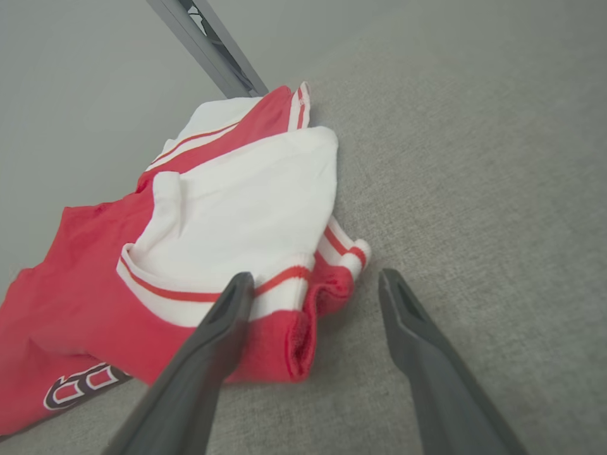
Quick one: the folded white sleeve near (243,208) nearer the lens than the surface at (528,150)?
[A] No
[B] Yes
A
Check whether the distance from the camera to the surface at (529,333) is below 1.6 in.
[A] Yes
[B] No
B
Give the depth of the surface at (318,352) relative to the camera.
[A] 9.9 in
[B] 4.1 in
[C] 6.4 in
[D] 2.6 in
B
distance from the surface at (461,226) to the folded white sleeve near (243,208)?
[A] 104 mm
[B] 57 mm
A
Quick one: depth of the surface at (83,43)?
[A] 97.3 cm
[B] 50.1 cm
B
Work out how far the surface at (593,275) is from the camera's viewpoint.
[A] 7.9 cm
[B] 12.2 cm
A
